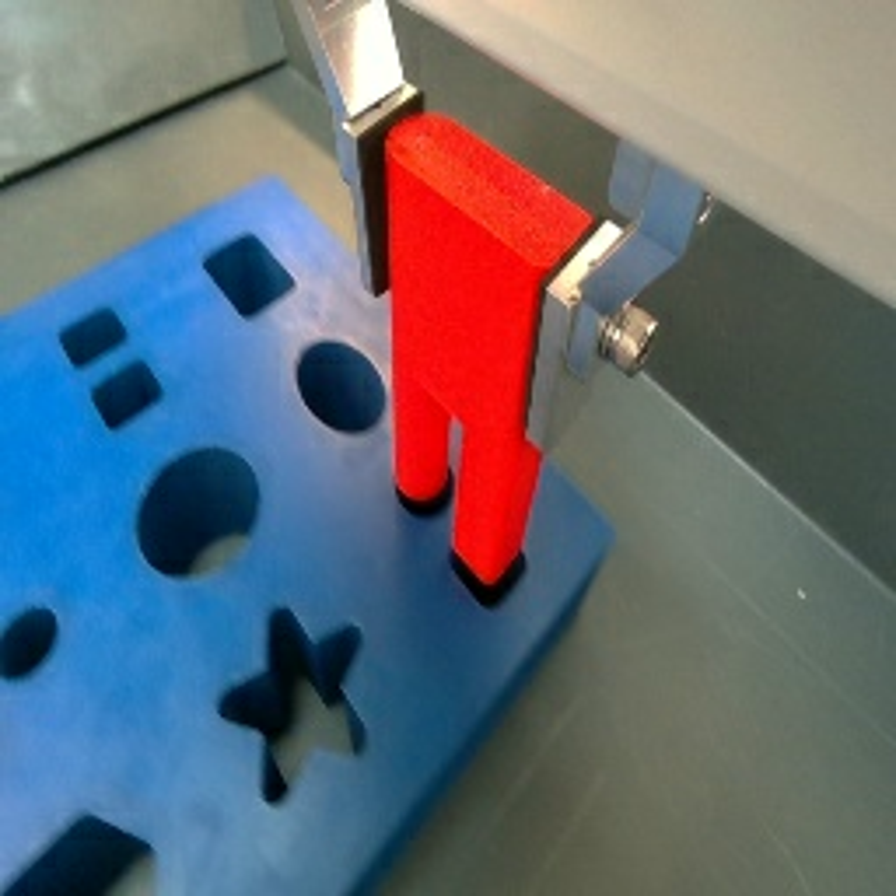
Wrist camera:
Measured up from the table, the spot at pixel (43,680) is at 4.9 cm.
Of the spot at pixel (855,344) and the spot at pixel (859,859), the spot at pixel (855,344) is higher.
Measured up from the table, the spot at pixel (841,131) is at 19.3 cm.
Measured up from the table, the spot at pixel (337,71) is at 16.2 cm.
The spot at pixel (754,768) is 0.0 cm above the table.
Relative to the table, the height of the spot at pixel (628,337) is 14.9 cm.
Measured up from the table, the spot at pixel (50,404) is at 4.9 cm.
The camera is 22.1 cm above the table.
